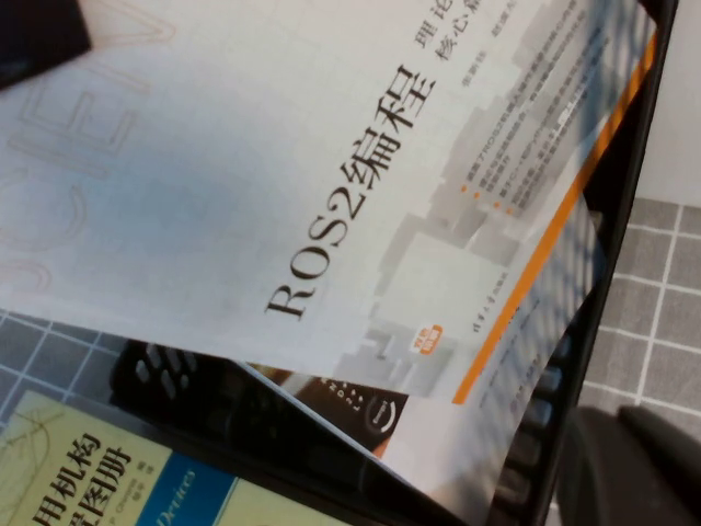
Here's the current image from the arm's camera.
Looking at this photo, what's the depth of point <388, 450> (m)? 0.286 m
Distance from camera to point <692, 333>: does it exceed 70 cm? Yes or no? no
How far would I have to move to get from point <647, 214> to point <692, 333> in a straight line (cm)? 9.1 cm
